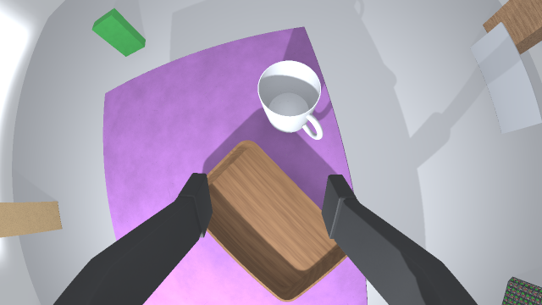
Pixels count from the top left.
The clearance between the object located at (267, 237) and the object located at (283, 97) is 47 mm.
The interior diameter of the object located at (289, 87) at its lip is 89 mm.
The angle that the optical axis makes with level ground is 82°.
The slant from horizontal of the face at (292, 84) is 87°.
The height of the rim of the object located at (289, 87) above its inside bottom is 115 mm.
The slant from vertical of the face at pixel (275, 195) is 90°.
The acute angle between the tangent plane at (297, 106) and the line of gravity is 90°.
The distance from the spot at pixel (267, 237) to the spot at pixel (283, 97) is 278 mm.
